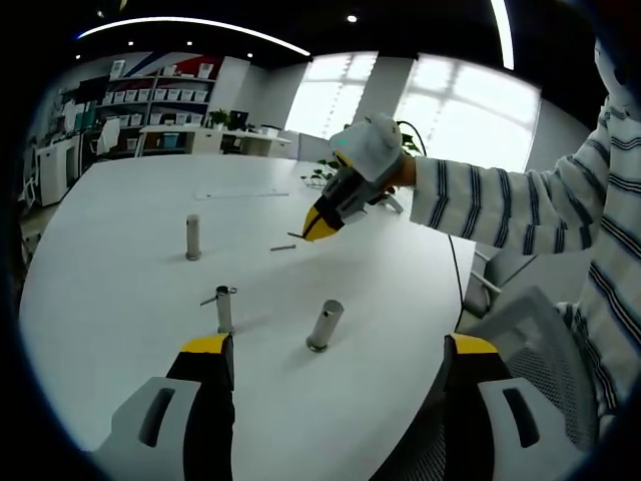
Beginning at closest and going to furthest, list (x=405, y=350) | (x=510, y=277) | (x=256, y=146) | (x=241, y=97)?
(x=405, y=350) → (x=510, y=277) → (x=256, y=146) → (x=241, y=97)

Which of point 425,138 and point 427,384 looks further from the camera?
point 425,138

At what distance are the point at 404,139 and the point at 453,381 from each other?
90.7cm

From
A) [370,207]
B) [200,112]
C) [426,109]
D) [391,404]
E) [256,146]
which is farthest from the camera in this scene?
[200,112]

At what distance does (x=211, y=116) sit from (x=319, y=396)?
3451 millimetres

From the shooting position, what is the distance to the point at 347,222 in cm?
29.0

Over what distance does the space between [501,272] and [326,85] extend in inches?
148.70

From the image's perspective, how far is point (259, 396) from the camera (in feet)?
0.482

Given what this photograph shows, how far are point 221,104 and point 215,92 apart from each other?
0.362 metres

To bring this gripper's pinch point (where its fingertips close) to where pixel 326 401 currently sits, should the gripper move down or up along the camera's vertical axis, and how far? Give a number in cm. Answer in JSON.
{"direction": "down", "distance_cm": 9.1}

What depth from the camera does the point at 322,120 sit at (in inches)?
124.74

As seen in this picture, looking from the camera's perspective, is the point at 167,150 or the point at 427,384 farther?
the point at 167,150

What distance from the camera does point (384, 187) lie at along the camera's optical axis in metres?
0.258

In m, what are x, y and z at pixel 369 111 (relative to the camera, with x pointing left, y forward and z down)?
(-0.469, 2.506, -1.855)

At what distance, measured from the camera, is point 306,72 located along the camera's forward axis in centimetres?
318.0

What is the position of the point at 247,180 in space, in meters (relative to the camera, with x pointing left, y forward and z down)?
(0.291, 0.642, -0.215)

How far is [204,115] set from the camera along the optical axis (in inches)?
133.87

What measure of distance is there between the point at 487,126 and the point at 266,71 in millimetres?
5096

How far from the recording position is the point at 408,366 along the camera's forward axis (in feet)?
0.741

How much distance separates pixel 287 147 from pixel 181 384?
344.9cm

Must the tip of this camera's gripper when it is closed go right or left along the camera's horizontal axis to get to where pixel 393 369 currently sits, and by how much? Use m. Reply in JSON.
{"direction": "right", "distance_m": 0.066}

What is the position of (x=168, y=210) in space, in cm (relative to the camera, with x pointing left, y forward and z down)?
(34.7, 33.8, -7.2)

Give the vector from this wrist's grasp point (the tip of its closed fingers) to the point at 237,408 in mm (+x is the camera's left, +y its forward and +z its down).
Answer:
(87, 12, 82)

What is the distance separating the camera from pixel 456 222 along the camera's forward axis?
0.249m

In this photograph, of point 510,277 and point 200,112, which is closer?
point 510,277

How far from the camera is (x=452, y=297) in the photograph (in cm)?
41.0

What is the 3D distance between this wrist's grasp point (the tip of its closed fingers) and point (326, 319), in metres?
0.076
